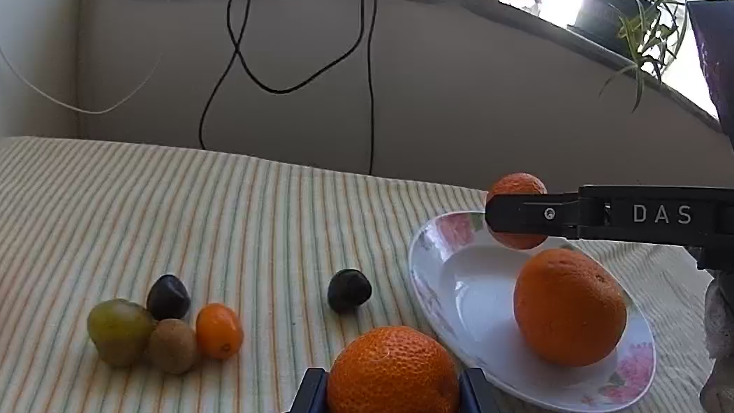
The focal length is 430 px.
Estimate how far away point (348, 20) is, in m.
0.450
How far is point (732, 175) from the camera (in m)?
0.710
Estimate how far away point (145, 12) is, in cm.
38.7
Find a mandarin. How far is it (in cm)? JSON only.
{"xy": [393, 386], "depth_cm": 9.9}
